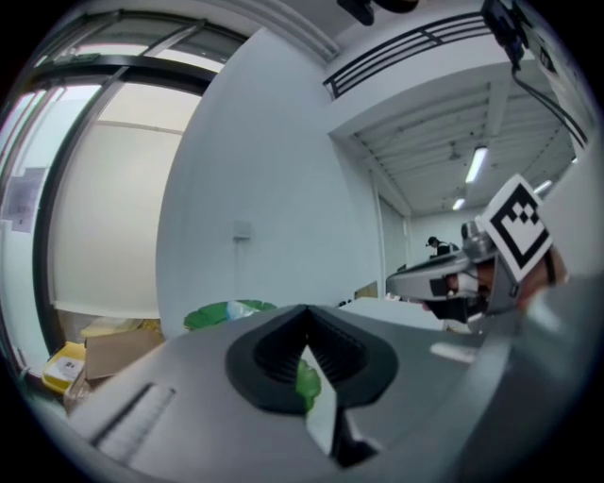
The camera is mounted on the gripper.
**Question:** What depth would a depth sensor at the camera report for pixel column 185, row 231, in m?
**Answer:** 0.48 meters

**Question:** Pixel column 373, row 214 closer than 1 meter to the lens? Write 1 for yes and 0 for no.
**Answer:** 0

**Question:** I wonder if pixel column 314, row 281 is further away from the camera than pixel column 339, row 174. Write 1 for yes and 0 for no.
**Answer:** 0

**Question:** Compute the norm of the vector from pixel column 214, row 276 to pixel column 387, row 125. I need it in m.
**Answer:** 2.31 meters

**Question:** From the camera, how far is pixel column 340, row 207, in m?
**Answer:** 1.29 meters

